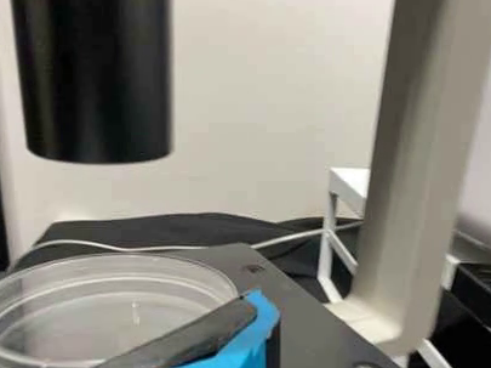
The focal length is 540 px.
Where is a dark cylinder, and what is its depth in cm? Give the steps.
Location: (92, 24)
Endpoints: (18, 65), (169, 65)
Apparent size = 169 - 18 = 151 px
Physical size ~ 4.3 cm
Distance = focal length * physical size / apparent size = 540 * 4.3 / 151 = 15.4 cm
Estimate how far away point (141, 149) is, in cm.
16.8
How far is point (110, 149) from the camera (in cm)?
16.2
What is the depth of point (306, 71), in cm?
90.4
